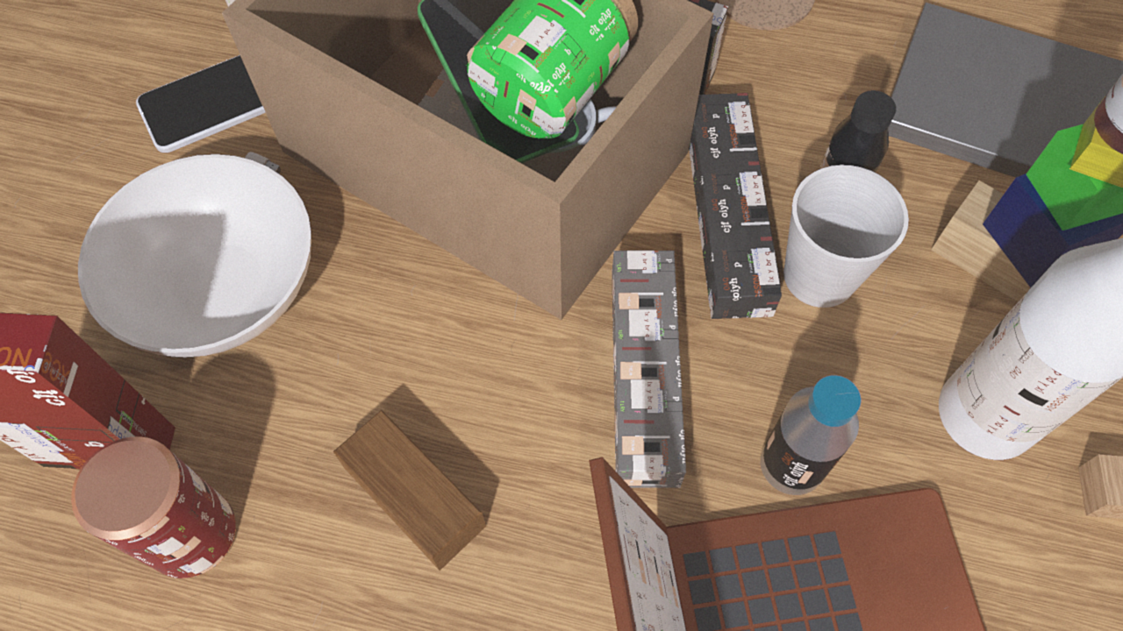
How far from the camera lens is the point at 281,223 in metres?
0.796

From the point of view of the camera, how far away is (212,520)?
654 millimetres

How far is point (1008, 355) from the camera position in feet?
2.053

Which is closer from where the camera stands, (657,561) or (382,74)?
(657,561)

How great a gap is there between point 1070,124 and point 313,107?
0.644 meters

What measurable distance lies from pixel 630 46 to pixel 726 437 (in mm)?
318

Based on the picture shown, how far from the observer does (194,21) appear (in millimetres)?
926

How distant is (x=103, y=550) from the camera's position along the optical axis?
69.6 centimetres

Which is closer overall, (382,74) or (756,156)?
(756,156)

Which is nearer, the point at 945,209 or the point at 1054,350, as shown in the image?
the point at 1054,350

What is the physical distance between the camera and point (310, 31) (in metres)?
0.781

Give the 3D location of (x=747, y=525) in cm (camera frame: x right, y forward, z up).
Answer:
(13.4, 69.0, -15.1)

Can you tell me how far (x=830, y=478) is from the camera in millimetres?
717

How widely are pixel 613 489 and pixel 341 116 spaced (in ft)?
1.205

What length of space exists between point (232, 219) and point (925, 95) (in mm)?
614

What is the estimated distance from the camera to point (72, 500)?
23.27 inches

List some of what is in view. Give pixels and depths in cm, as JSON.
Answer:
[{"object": "bottle", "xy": [811, 436], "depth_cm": 62.2}, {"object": "block", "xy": [411, 489], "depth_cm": 67.3}]

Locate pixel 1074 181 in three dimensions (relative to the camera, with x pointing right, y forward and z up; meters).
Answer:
(0.349, 0.654, 0.091)
